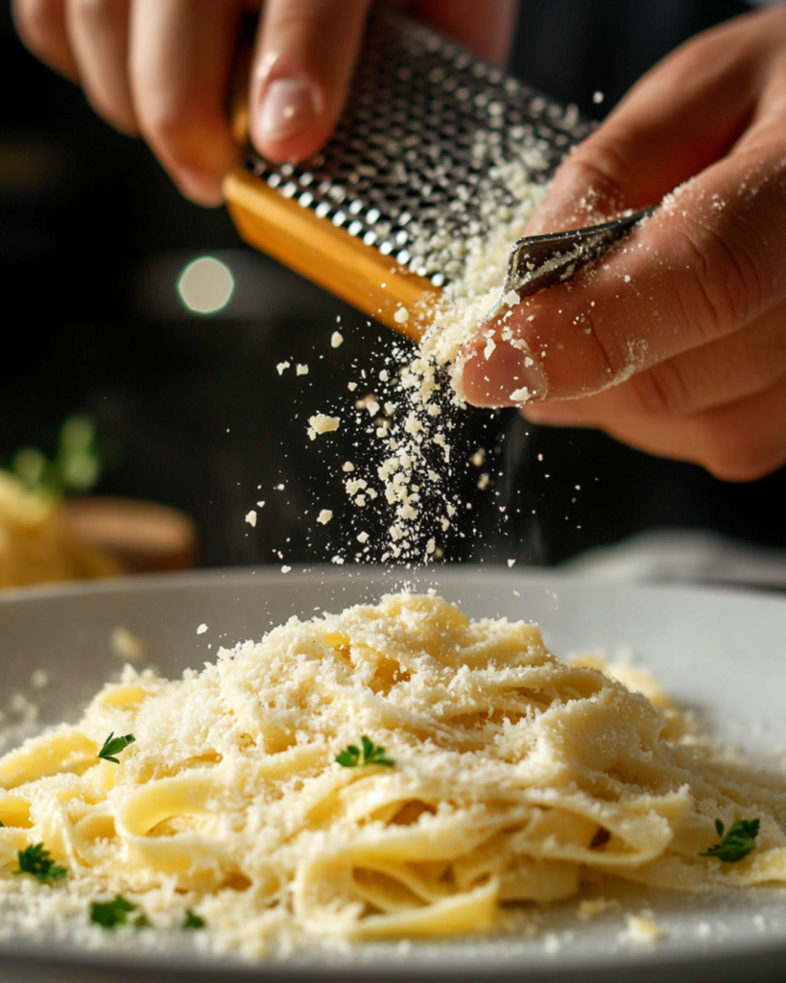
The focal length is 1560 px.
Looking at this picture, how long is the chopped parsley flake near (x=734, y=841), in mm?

12 millimetres

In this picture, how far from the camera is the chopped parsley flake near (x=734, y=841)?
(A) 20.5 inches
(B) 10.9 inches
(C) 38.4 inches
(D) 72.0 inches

B

